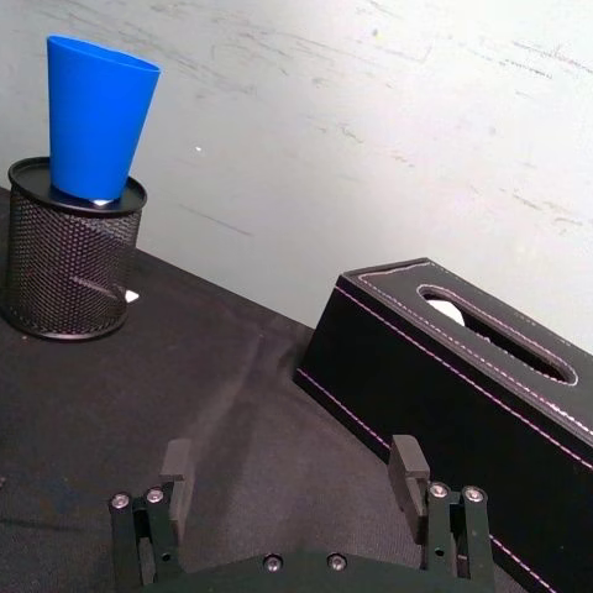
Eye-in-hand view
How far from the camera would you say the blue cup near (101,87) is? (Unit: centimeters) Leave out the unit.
26
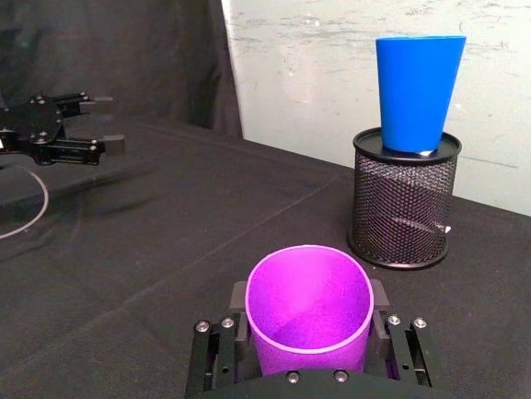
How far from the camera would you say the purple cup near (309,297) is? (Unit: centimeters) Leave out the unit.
17
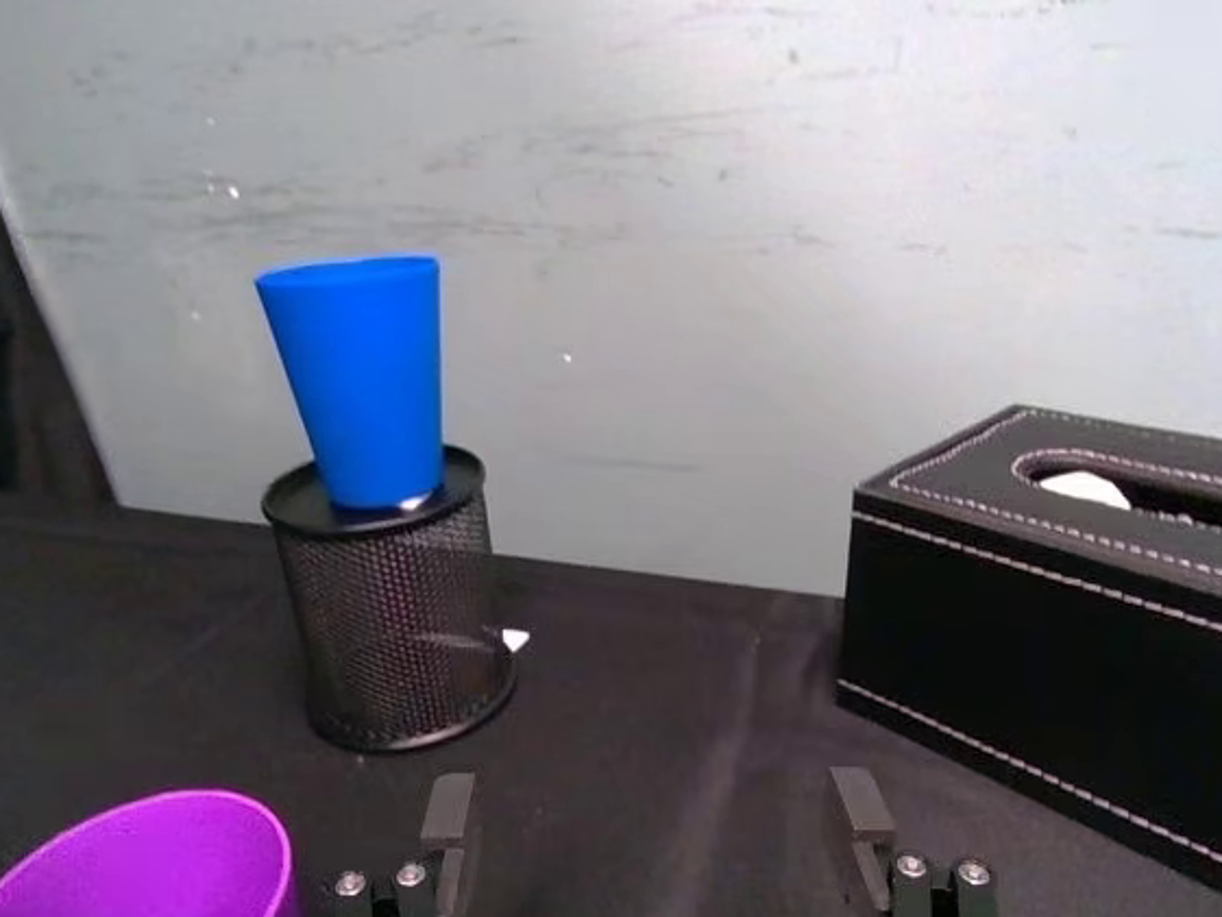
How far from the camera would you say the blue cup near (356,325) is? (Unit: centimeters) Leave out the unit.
28
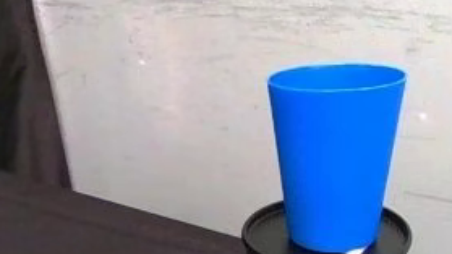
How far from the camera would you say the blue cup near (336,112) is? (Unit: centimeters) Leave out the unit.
27
